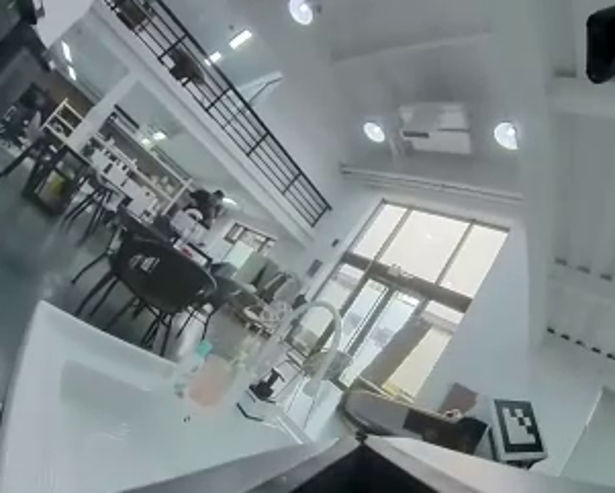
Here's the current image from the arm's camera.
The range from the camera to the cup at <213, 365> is 2ft.
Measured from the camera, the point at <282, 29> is 19ft away.
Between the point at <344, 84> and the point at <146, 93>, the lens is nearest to the point at <146, 93>.
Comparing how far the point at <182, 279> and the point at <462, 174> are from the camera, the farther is the point at <462, 174>.
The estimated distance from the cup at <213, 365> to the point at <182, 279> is 4ft.
